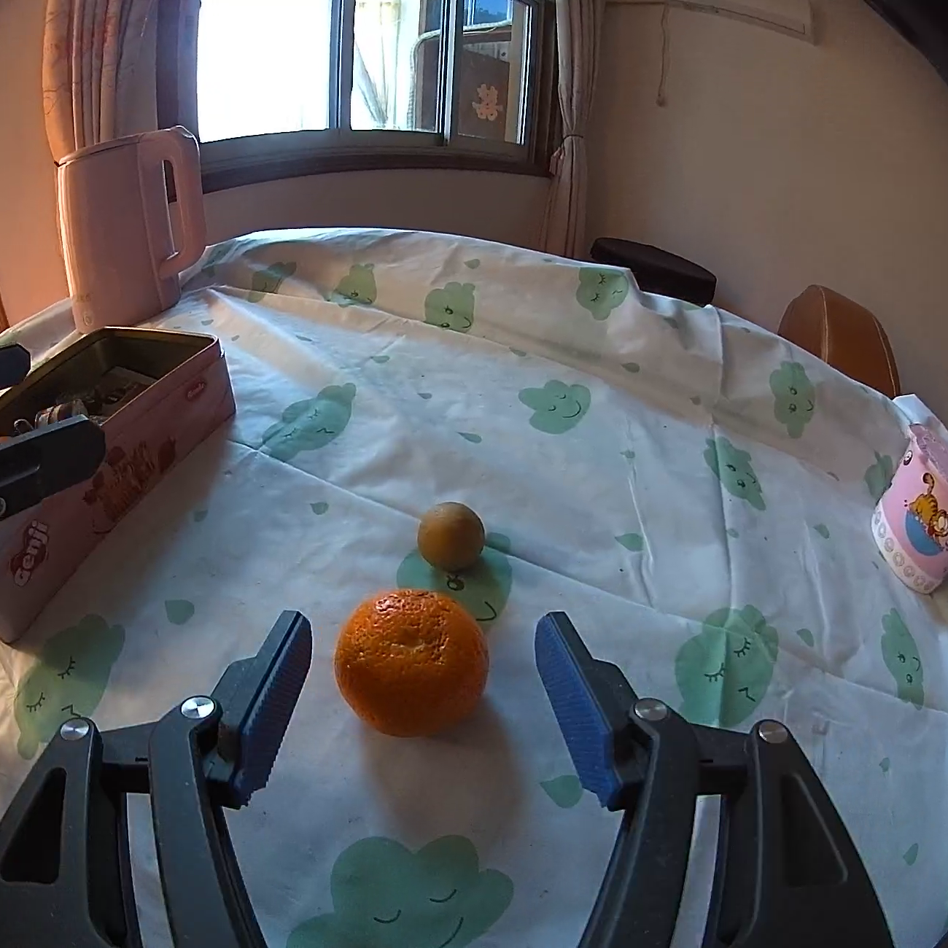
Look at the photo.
**In a left-to-right mirrored copy of this picture, which half holds the part of the pink metal tin at (110,467): right or left?
[a] left
[b] right**
[b] right

**To drag the pink metal tin at (110,467) toward the centre of the photo, which way should it be pulled, left or right?
[a] left
[b] right**
[b] right

